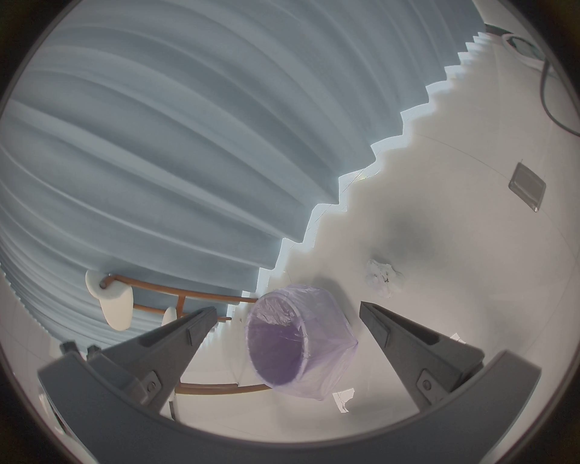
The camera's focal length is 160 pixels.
- Depth of the point at x=263, y=274 from the viewer?
- About 33.9 inches
- Please verify whether the lens is less than 95 inches from the point at x=206, y=351.
- Yes
- Please report the distance between the lens and the point at x=205, y=99.
- About 9.8 inches
- depth of the point at x=294, y=101
- About 14.0 inches
- what depth is the point at x=308, y=201 at
- About 25.7 inches
- Please report the distance between the lens and the point at x=182, y=223.
- About 18.8 inches
- In this photo, does the point at x=187, y=277 lie less than 14 inches from the point the shot was taken from?
- No
